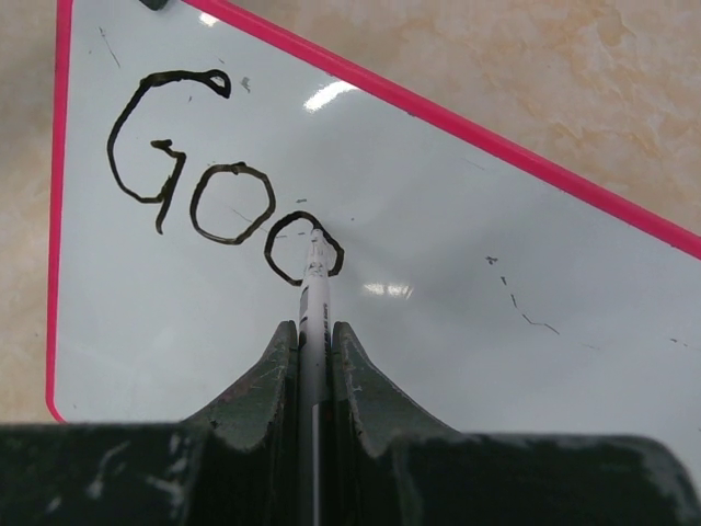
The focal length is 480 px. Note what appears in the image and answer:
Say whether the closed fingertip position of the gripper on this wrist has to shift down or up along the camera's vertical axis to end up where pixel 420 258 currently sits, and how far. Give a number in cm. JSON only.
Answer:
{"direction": "up", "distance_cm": 2.3}

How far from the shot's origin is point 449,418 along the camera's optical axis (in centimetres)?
22.6

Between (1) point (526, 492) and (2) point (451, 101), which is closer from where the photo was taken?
(1) point (526, 492)

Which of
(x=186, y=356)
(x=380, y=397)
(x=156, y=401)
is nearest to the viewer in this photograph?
(x=380, y=397)

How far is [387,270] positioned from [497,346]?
57mm

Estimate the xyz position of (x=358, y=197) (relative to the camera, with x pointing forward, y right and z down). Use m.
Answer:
(0.182, 0.003, -0.025)

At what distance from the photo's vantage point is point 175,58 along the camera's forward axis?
168 mm

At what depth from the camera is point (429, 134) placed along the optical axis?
0.163 metres

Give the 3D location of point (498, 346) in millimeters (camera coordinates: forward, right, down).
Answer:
(200, 62, 35)

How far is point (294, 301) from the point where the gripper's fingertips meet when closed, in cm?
7.0

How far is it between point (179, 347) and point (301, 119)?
0.494ft

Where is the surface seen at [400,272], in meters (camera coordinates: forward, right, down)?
(0.193, 0.020, 0.004)

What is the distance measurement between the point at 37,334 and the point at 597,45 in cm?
52.6

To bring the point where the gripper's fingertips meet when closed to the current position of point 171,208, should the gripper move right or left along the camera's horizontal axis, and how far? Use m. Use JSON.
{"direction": "left", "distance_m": 0.068}

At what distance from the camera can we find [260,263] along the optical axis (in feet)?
0.684

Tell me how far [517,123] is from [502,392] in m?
0.268

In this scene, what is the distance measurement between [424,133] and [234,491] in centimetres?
14.5

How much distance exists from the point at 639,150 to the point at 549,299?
0.968ft

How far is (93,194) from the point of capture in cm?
20.8

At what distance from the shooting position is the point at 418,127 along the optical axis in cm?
16.3

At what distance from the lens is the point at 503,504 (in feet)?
0.101

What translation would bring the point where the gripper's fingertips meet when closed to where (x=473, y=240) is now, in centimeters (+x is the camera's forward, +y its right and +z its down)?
(3.0, 5.5, -3.0)

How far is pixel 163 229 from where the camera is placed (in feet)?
0.688

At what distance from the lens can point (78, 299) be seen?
24.7 centimetres

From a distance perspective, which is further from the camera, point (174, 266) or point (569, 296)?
point (174, 266)

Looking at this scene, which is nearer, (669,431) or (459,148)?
(459,148)

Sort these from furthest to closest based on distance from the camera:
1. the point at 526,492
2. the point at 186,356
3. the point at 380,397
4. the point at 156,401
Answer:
the point at 156,401 → the point at 186,356 → the point at 380,397 → the point at 526,492
